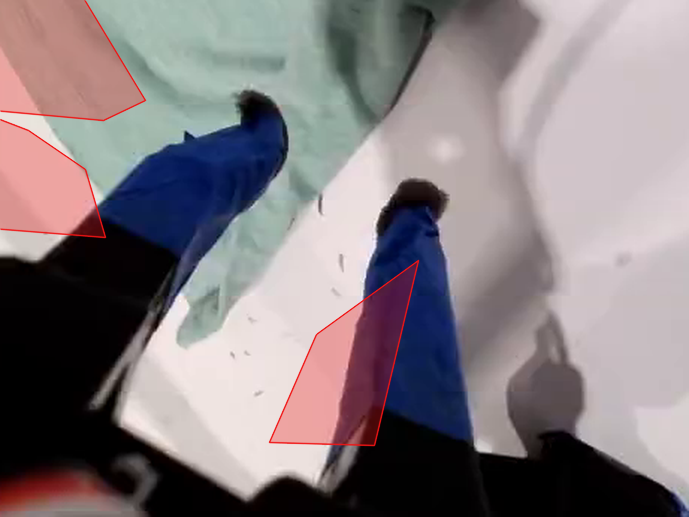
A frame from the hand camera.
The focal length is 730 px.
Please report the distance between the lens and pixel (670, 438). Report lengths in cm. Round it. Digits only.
31
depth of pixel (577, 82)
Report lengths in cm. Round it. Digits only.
28
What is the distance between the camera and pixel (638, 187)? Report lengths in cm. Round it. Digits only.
28
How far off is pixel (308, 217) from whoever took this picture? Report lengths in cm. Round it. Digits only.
34
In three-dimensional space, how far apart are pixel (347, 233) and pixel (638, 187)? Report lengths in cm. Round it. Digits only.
13
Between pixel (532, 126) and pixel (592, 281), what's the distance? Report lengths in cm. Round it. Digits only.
7
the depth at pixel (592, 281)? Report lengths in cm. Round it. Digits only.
31
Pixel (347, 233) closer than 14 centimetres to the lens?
no
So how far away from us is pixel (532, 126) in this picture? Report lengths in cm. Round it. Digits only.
29
